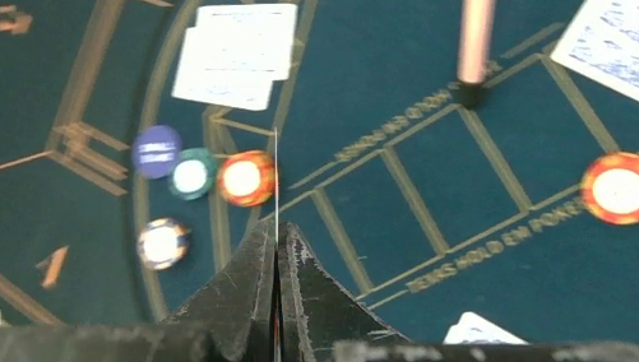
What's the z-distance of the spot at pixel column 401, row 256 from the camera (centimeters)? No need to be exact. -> Its depth is about 41cm.
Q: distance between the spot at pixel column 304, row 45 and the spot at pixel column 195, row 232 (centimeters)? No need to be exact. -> Just about 18cm.
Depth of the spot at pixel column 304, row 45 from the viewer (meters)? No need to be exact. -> Roughly 0.45m.
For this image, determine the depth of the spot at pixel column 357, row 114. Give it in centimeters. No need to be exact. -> 43cm.
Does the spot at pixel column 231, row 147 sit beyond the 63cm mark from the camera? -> No.
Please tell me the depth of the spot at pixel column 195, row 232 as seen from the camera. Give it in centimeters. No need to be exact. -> Its depth is about 48cm.
